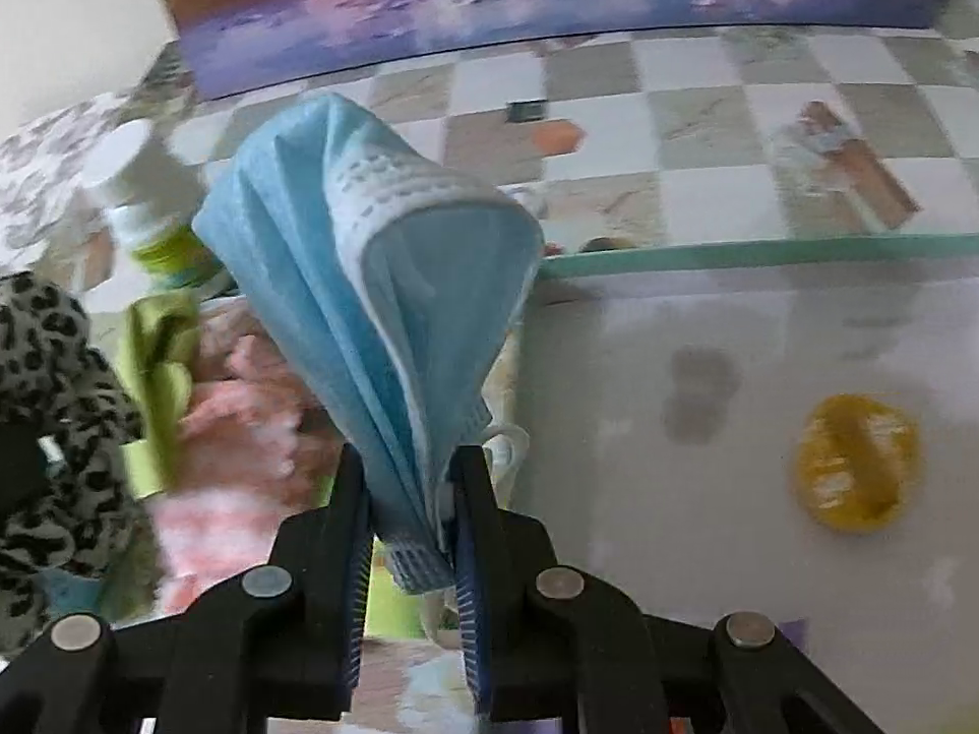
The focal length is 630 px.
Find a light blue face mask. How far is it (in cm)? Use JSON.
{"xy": [373, 273], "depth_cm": 8.3}
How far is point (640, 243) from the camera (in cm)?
27.9
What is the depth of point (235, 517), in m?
0.23
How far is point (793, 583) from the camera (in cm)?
17.1
